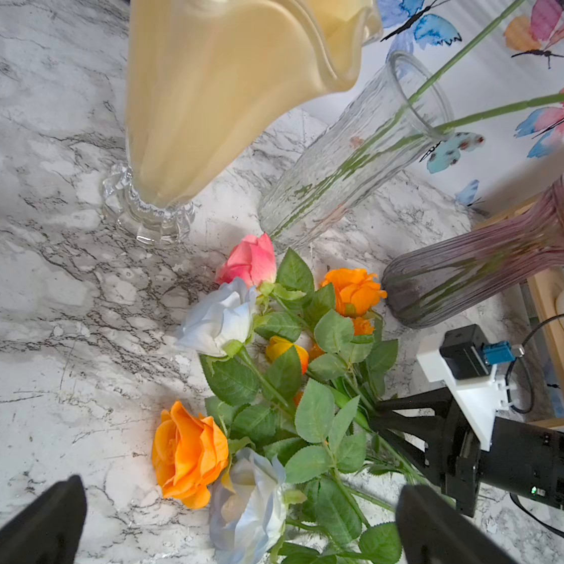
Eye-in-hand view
> does the purple vase fall within 0.85 metres of gripper tips
Yep.
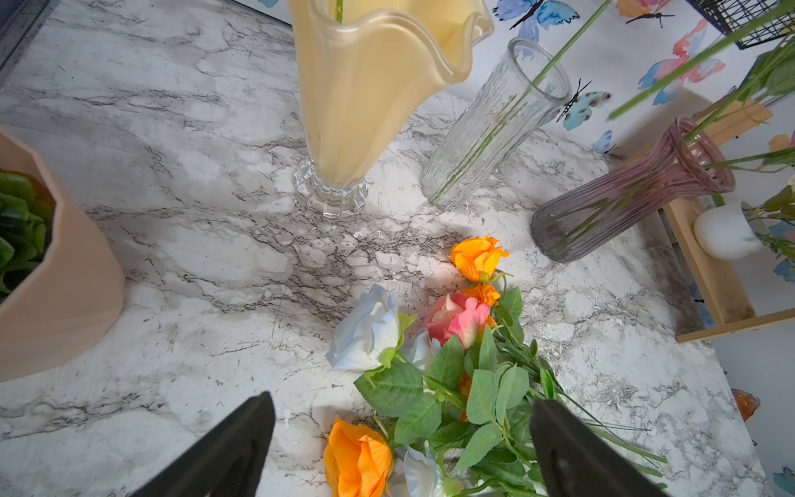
> does the pale blue-white rose near 368,332 fall within 0.2 metres of gripper tips
Yep.
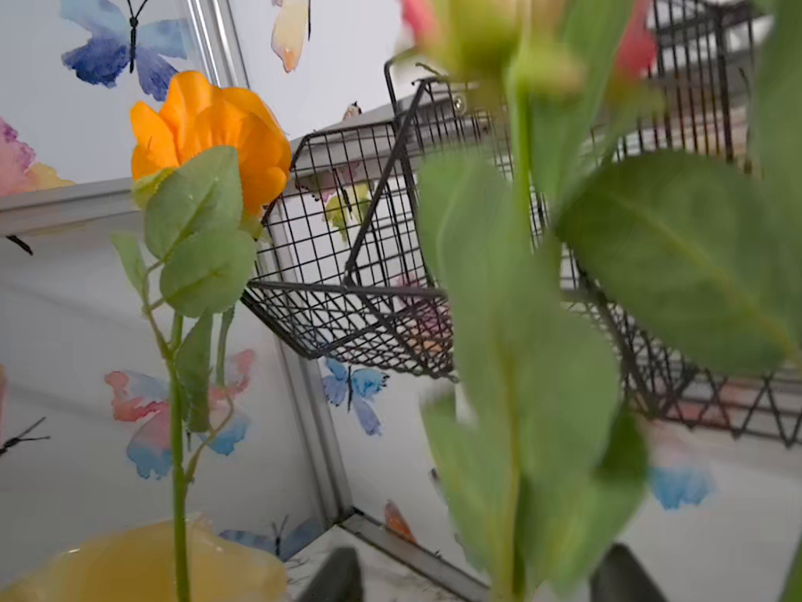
> does the orange tulip fall within 0.1 metres of gripper tips
Nope.
